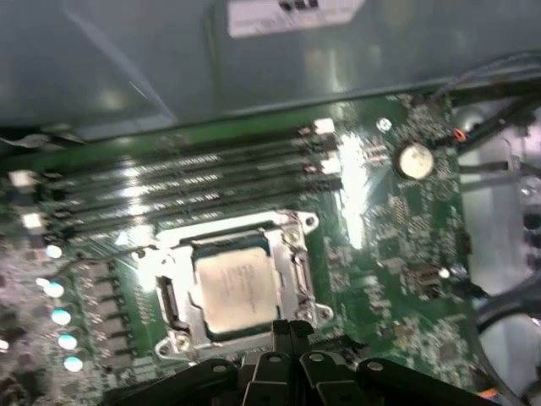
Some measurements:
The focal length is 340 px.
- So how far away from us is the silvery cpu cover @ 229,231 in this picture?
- roughly 184 millimeters
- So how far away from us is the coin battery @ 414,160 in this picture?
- roughly 190 millimeters
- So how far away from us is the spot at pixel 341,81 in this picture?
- roughly 150 millimeters
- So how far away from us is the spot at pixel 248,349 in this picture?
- roughly 191 millimeters
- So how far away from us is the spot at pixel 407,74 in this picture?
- roughly 158 millimeters
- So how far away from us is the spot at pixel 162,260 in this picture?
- roughly 180 millimeters
